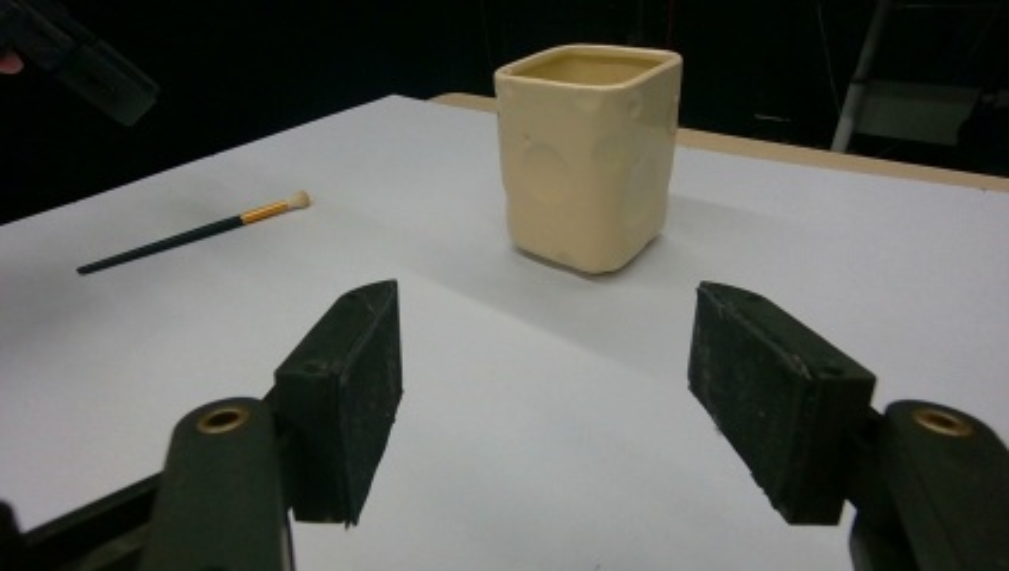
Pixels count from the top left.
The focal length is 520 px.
Can you estimate how wide the cup actually is? Use centimeters. Roughly is fine.
=> 10 cm
What's the span of the cup along its longest direction? Use centimeters. Roughly is fine.
=> 14 cm
depth check: the cup vs the makeup brush, which is farther
=> The makeup brush
distance camera the brush handle
Use centimeters. Roughly is fine.
=> 39 cm
